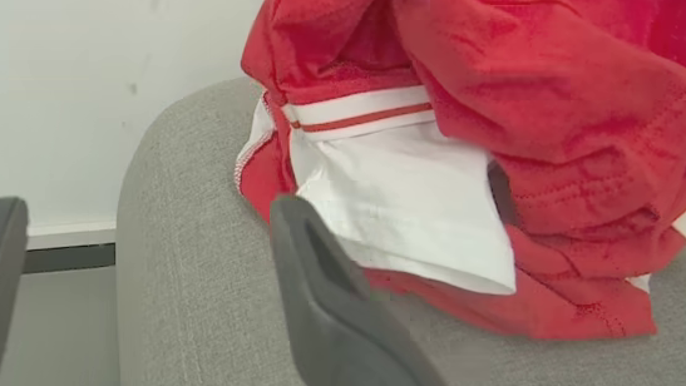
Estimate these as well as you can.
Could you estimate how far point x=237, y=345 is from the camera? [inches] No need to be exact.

From the lens, point x=237, y=345 is about 11 inches away.

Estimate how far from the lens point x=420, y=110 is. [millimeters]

From the viewpoint of this photo, point x=420, y=110 is 280 millimeters away.

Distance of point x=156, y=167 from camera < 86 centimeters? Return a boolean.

true

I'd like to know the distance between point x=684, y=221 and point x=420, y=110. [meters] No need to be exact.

Point x=420, y=110 lies at a distance from point x=684, y=221 of about 0.12 meters.

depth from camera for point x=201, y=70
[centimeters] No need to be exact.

The camera sees point x=201, y=70 at a depth of 60 centimeters.

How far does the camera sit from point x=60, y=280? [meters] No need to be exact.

In this image, the depth of point x=60, y=280 is roughly 0.70 meters.

